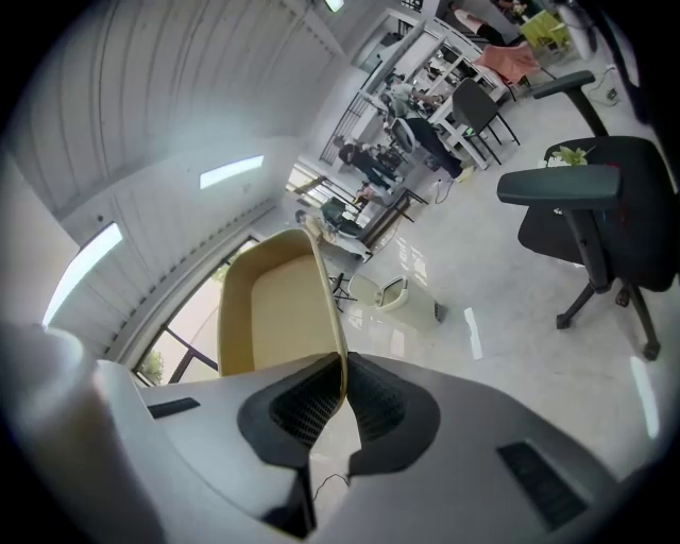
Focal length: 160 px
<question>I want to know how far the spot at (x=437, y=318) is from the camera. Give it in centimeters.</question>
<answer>96</answer>
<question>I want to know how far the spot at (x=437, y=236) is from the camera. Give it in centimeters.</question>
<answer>153</answer>
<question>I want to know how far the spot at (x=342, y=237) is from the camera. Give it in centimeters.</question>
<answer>302</answer>
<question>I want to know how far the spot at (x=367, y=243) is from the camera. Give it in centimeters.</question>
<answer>368</answer>
